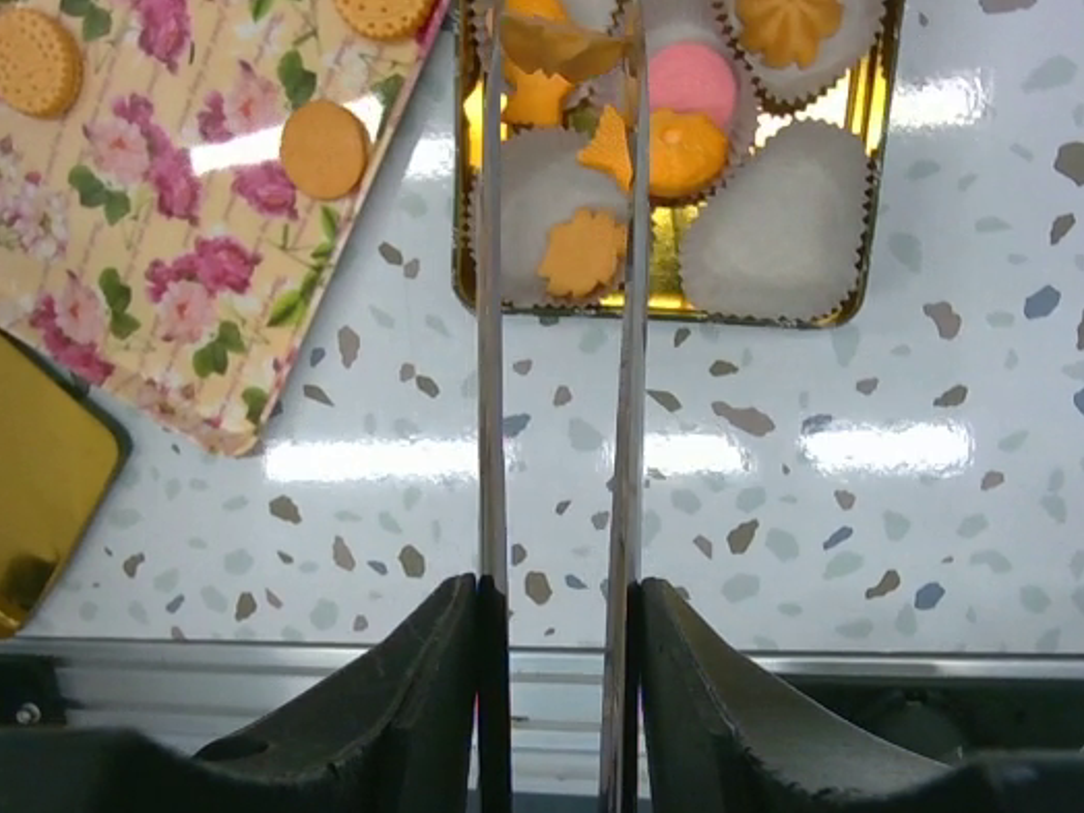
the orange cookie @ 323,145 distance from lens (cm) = 38.0
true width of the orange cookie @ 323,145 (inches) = 1.6
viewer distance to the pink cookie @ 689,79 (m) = 0.339
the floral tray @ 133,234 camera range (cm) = 41.6
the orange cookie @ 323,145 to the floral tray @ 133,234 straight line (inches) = 4.7
